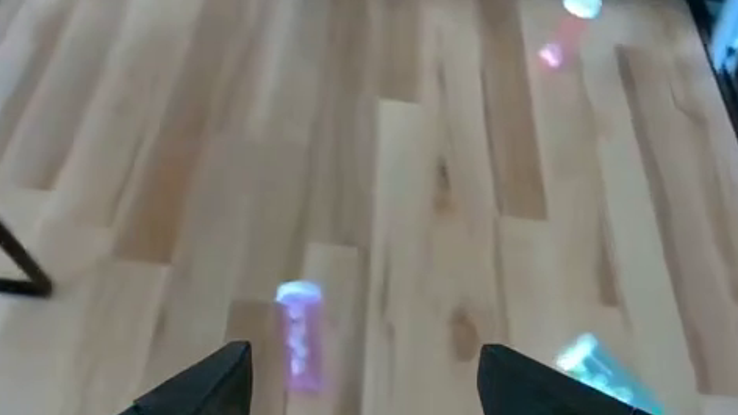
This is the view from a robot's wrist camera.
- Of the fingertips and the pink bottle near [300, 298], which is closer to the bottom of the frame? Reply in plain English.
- The fingertips are closer to the bottom edge than the pink bottle near [300, 298].
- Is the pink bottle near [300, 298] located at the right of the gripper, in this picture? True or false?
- false
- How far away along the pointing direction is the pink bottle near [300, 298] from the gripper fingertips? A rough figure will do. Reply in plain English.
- 202 millimetres along the approach axis.
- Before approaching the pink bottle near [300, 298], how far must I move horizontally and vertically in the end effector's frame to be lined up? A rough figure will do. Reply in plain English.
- Move 29 millimetres to the left and 66 millimetres down.
